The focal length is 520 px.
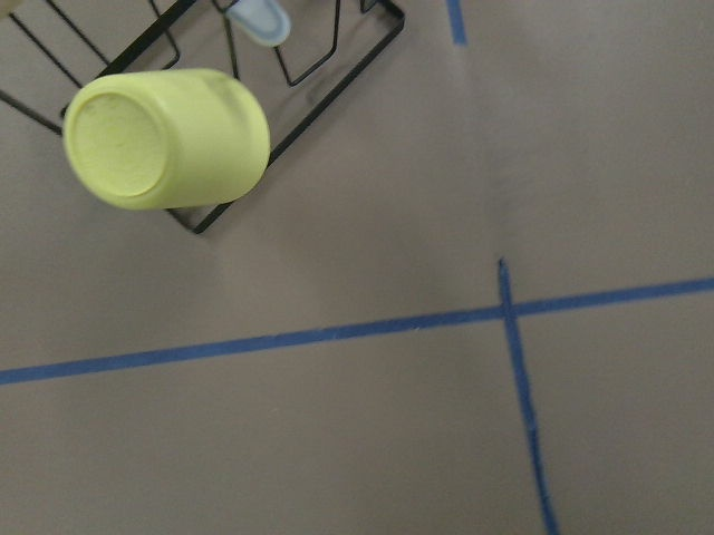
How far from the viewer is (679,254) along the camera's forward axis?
37.6cm

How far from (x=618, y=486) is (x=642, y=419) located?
0.159 feet

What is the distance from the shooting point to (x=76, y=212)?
370mm

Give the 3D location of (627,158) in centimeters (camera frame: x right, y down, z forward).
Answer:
(20.0, -8.3, 38.5)

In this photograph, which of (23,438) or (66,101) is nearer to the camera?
(23,438)

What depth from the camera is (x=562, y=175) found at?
1.253 feet

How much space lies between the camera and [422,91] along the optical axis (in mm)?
388

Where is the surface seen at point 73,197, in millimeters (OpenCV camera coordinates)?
(-204, -52, 371)

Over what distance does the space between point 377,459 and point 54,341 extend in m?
0.238

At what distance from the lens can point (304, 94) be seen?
1.256 ft

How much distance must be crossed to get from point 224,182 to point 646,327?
0.998 feet

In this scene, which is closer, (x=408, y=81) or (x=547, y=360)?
(x=547, y=360)

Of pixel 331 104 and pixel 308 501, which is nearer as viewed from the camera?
pixel 308 501

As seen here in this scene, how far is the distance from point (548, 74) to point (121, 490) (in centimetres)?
42.7

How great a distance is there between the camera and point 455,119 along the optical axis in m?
0.386

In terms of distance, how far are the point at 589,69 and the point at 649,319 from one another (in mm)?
192

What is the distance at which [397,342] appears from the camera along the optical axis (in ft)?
1.194

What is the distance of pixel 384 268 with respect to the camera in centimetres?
37.0

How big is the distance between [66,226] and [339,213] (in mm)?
195

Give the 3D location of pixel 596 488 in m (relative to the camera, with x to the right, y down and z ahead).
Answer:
(0.163, 0.149, 0.353)

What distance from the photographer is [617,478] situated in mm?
355
